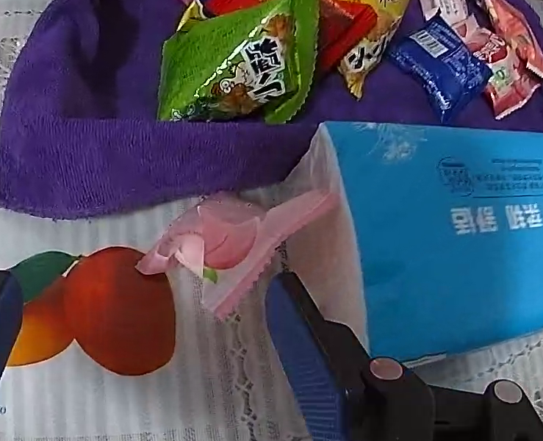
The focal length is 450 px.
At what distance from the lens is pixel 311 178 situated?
16.7cm

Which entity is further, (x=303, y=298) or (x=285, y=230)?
(x=285, y=230)

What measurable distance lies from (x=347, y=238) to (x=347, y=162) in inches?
1.00

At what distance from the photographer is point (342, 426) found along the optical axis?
76mm

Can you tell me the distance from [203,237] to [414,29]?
229 millimetres

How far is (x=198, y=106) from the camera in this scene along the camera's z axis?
0.590ft

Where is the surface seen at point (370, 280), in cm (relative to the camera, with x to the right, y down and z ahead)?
(3.0, 1.8, 13.2)

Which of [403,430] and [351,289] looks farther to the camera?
[351,289]

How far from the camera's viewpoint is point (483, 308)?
0.449 feet

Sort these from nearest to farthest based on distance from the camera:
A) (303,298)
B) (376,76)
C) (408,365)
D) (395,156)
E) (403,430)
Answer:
(403,430) → (303,298) → (408,365) → (395,156) → (376,76)

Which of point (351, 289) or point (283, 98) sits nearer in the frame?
point (351, 289)

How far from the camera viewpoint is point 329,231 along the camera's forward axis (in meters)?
0.15

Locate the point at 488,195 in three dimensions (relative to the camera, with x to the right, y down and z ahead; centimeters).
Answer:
(8.1, -0.6, 15.3)

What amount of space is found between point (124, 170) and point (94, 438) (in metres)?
0.10

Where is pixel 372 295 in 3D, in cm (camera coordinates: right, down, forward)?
(3.0, 2.2, 13.0)

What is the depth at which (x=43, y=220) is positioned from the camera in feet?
0.56

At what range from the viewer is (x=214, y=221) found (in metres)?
0.14

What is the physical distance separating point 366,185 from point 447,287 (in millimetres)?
42

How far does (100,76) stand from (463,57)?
8.14 inches

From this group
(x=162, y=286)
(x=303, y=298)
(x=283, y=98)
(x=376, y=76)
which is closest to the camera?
(x=303, y=298)

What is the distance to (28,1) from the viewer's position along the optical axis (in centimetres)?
21.9

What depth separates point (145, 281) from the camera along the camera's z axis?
0.561ft

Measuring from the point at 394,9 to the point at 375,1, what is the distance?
0.041 feet
